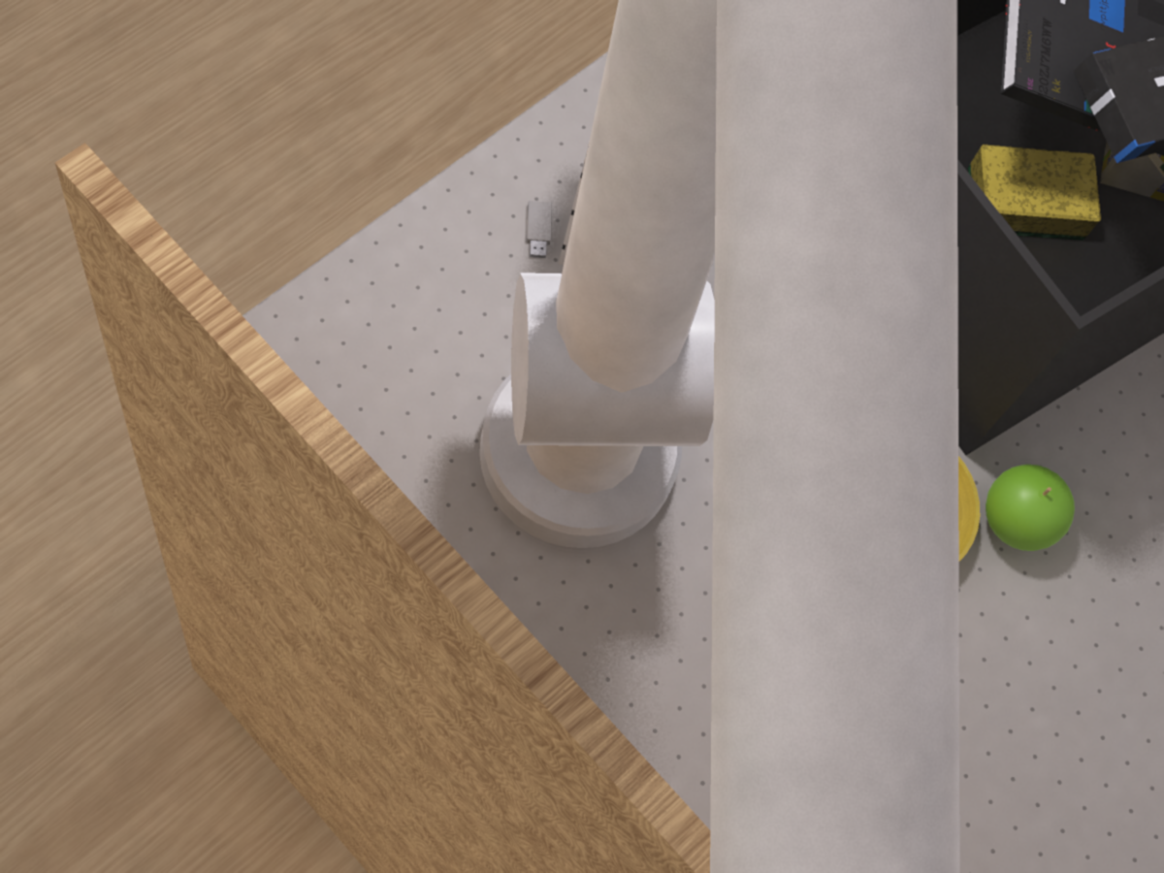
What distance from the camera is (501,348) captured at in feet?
4.342

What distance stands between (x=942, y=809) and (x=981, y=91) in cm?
98.8

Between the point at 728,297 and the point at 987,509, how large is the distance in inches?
29.22

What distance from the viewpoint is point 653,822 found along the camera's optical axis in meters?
0.896

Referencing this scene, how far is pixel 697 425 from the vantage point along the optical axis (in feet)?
3.671

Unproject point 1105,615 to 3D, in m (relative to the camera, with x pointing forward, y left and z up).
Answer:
(1.307, -0.376, -0.129)

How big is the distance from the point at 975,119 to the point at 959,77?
4.0 cm

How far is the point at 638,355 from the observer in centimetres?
106.1

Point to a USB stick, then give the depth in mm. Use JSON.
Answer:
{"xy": [538, 227], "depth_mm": 1356}

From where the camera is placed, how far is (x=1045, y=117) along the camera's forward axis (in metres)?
1.457

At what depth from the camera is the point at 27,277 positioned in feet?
6.999

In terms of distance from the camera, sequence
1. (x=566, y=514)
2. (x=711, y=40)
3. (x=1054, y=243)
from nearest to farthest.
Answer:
(x=711, y=40) → (x=566, y=514) → (x=1054, y=243)

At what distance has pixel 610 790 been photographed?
0.915 meters

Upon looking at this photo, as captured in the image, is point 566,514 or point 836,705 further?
point 566,514

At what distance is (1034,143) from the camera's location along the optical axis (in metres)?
1.446

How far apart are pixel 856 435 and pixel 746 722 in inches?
3.85

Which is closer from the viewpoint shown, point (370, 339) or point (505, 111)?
point (370, 339)

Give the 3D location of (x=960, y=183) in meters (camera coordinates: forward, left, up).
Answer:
(1.171, -0.244, 0.163)
